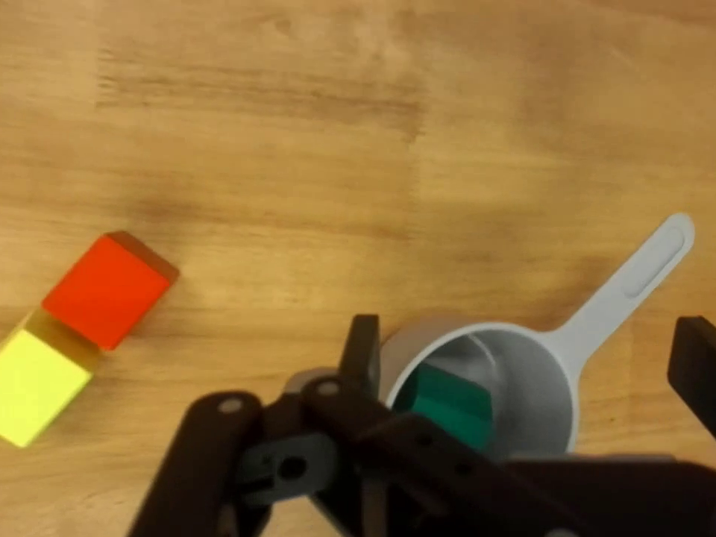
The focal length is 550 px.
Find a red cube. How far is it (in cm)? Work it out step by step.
Location: (108, 291)
Opposite edges: (78, 261), (141, 317)
Apparent size = √((141 − 78)² + (317 − 261)²) = 84 px
Real size ≈ 2.8 cm
Distance from the camera = focal length × real size / apparent size = 550 × 2.8 / 84 = 18.3 cm
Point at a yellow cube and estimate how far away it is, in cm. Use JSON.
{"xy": [23, 388], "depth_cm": 19.3}
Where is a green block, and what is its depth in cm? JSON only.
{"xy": [453, 406], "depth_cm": 23.2}
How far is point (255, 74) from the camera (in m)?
0.23
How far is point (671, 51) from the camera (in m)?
0.29
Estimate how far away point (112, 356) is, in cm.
22.5
